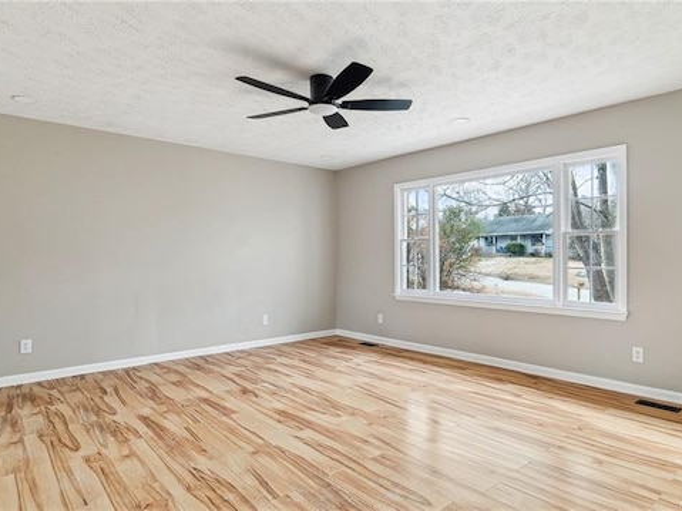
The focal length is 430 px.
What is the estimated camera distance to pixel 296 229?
6.48 metres

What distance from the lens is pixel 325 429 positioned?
3099 millimetres

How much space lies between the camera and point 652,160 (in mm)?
3501

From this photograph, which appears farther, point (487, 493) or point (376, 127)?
point (376, 127)

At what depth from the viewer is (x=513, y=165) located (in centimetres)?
455

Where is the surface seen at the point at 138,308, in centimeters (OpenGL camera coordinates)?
(-228, -60, -514)

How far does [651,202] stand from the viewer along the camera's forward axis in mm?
3509

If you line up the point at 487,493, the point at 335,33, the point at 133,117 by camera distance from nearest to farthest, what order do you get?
the point at 487,493, the point at 335,33, the point at 133,117

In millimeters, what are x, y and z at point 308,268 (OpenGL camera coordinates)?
(-475, -193, -6609)

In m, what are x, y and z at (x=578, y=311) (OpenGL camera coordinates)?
(2.28, -0.53, -3.97)

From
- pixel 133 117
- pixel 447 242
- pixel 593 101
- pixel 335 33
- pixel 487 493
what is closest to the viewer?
pixel 487 493

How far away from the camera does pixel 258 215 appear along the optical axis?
20.0ft

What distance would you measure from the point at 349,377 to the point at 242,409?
1.20 meters

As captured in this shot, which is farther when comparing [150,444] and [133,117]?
[133,117]

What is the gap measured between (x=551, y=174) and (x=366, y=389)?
283 cm

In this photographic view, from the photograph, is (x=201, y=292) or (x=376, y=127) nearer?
(x=376, y=127)

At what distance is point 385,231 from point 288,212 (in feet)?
4.72

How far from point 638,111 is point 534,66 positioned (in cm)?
135

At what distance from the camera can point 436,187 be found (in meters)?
5.49

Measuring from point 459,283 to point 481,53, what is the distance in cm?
302

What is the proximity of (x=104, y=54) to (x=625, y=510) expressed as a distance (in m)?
4.07

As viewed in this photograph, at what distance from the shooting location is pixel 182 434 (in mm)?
3085

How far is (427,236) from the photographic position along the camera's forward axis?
562 cm
